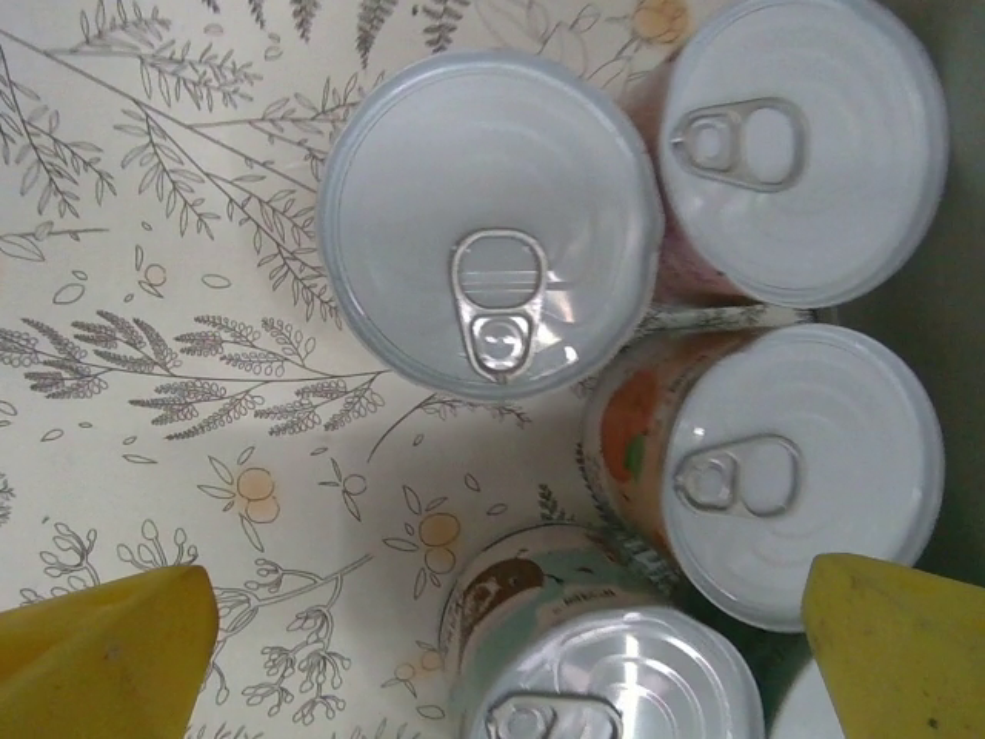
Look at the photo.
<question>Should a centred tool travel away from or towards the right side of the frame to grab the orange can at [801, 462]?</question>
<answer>towards</answer>
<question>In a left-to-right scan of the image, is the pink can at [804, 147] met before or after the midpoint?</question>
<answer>after</answer>
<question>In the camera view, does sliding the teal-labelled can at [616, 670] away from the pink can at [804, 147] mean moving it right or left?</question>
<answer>left</answer>
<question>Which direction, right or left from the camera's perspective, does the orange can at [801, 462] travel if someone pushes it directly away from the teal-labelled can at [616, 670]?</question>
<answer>right</answer>
